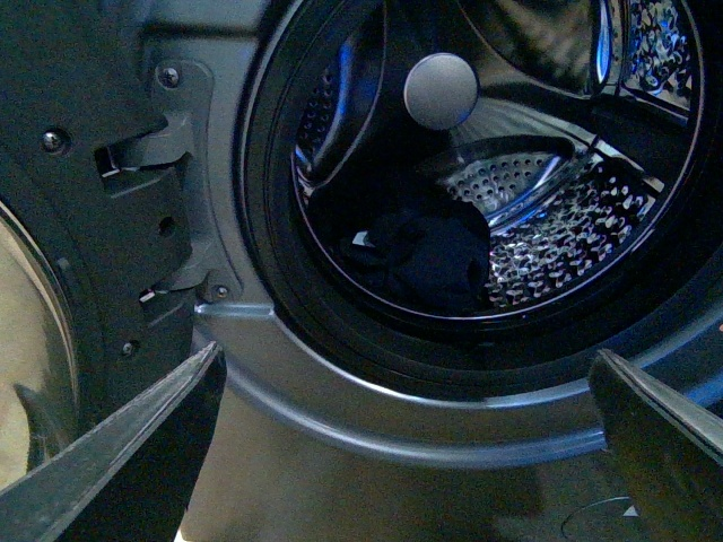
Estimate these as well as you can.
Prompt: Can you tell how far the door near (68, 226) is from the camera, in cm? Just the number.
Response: 19

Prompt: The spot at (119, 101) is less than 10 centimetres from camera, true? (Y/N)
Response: N.

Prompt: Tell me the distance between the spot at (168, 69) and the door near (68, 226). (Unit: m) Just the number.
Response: 0.10

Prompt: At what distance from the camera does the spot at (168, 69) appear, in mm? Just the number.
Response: 232

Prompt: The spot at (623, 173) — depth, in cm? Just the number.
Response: 64

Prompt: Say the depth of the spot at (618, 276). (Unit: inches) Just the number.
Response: 16

